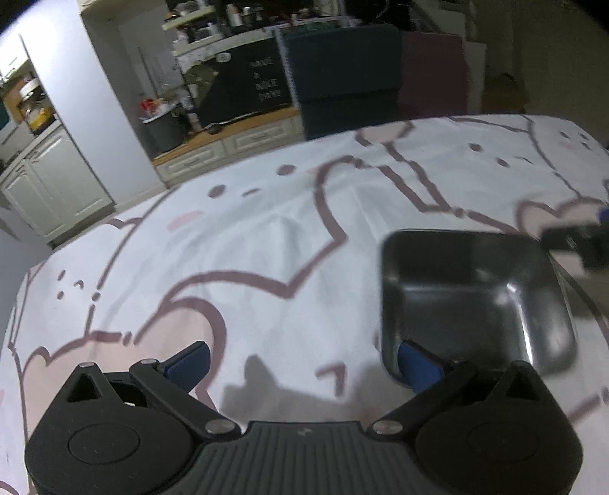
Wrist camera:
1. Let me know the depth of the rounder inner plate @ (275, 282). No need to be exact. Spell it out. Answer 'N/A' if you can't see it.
N/A
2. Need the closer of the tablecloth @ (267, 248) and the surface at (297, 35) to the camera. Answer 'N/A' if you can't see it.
The tablecloth @ (267, 248)
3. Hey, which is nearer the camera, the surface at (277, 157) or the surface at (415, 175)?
The surface at (415, 175)
